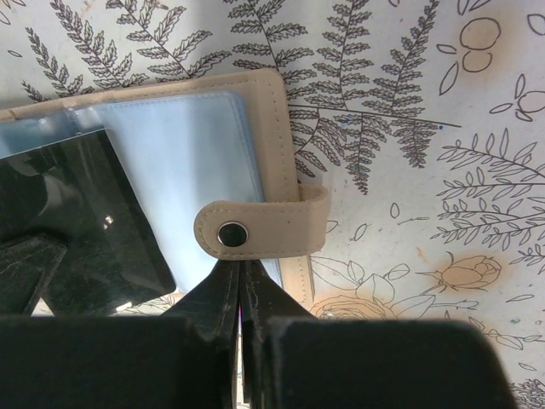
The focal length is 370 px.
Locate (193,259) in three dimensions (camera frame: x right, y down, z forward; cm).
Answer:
(-3.4, 2.3, 15.5)

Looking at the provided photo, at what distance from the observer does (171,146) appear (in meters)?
0.125

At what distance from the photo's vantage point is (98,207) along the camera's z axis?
0.138 metres

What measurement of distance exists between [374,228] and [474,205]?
32 millimetres

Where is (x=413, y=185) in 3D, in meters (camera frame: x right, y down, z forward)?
(0.046, -0.006, 0.124)

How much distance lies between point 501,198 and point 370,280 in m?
0.056

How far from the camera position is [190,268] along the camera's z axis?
159 millimetres

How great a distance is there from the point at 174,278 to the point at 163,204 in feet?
0.136

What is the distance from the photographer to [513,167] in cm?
11.5

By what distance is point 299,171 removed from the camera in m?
0.129

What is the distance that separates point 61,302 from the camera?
0.498ft

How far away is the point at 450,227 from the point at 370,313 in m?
0.055

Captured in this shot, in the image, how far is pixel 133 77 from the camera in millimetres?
119

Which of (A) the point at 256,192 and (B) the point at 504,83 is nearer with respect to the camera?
(B) the point at 504,83

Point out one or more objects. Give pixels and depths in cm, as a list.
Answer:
- dark credit card (74, 213): 13.6 cm
- card holder (219, 145): 12.1 cm

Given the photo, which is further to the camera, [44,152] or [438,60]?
[44,152]

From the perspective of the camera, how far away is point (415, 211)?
13.0 centimetres

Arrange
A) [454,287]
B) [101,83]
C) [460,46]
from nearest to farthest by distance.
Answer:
[460,46]
[101,83]
[454,287]
